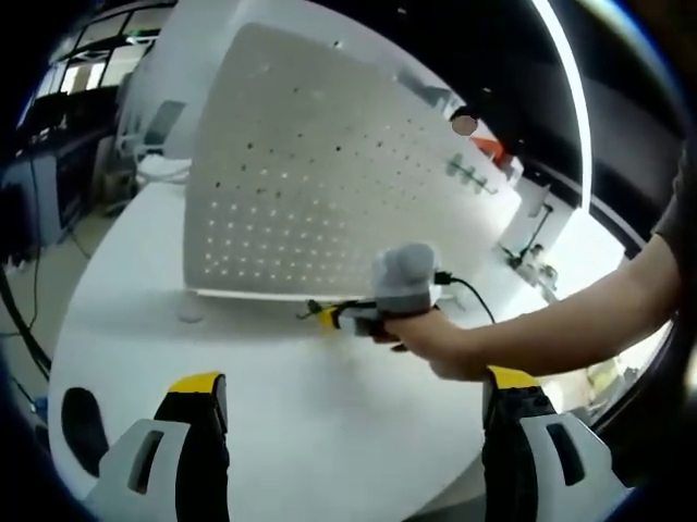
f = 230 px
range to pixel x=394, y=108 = 24.6 cm
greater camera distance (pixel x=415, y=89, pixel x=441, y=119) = Pixel x=415, y=89
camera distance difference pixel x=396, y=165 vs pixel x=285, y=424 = 9.5 cm
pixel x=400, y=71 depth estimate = 213.5 cm
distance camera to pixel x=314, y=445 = 20.2 cm
